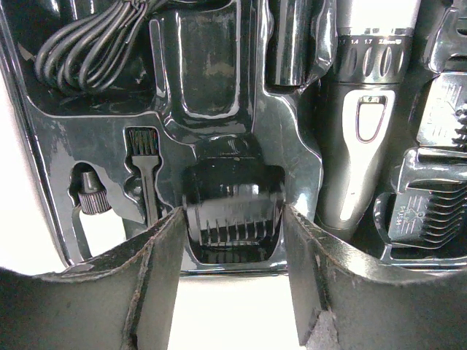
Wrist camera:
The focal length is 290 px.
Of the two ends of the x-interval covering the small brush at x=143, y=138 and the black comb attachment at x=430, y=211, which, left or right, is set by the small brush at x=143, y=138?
left
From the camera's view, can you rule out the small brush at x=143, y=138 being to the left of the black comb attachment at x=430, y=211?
no
